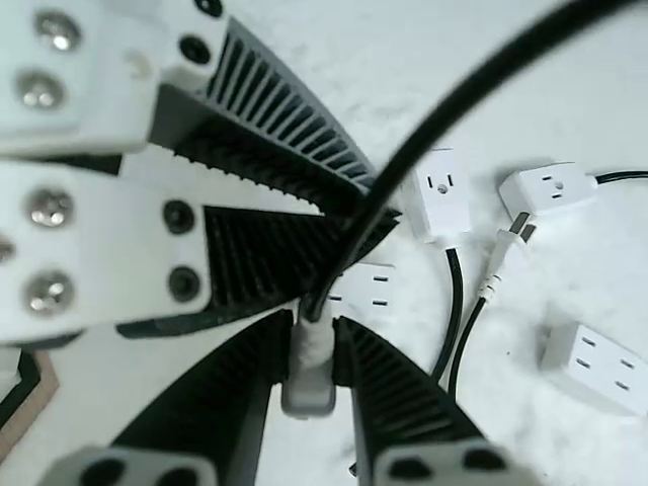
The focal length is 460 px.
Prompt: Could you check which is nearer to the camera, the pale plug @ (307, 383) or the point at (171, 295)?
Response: Of the pale plug @ (307, 383) and the point at (171, 295), the camera is closer to the point at (171, 295).

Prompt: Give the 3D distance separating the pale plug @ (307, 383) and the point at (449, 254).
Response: The Euclidean distance from the pale plug @ (307, 383) to the point at (449, 254) measures 14.6 cm.

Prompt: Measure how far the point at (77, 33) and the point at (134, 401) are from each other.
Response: The point at (77, 33) and the point at (134, 401) sit about 17.2 cm from each other.

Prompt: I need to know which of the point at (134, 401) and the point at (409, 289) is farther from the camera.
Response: Between the point at (134, 401) and the point at (409, 289), the one lying at greater depth is the point at (409, 289).

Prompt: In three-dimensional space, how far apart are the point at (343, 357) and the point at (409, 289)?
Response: The distance of the point at (343, 357) from the point at (409, 289) is about 12.5 cm.

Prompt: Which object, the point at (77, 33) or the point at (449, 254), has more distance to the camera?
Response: Of the point at (77, 33) and the point at (449, 254), the more remote from the camera is the point at (449, 254).

